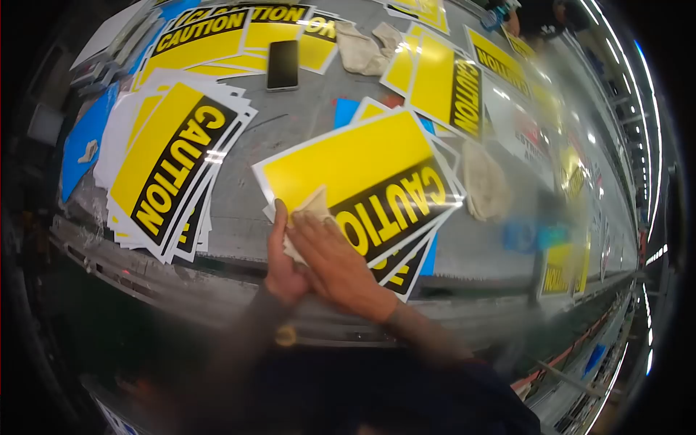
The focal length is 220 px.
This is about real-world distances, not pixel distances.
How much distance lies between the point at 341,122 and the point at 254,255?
0.309m

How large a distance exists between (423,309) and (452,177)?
0.292m

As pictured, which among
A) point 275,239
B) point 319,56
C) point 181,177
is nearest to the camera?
point 275,239

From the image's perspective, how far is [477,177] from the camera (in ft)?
1.539

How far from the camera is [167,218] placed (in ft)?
1.148

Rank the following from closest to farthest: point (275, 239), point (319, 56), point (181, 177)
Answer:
point (275, 239), point (181, 177), point (319, 56)

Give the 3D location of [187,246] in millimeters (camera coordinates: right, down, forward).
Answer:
(-302, 53, 360)

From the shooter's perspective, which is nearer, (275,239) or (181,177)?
(275,239)

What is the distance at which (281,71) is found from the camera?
0.393 metres

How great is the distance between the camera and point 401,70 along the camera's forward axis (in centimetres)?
44.3

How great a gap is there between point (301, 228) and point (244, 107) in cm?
28.5

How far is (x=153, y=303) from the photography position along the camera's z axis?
338 mm

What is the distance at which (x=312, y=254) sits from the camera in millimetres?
314

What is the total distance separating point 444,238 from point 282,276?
34.3cm

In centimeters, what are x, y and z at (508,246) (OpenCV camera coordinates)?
(45.4, 7.4, 47.9)

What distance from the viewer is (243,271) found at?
53.1 cm

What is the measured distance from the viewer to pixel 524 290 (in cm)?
48.2

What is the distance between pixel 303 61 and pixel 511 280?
0.787m

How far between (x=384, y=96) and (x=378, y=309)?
43.0 centimetres

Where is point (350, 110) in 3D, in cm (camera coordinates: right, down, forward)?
(1.9, -22.5, 42.1)

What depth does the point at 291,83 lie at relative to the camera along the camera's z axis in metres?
0.399

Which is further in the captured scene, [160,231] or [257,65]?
[257,65]
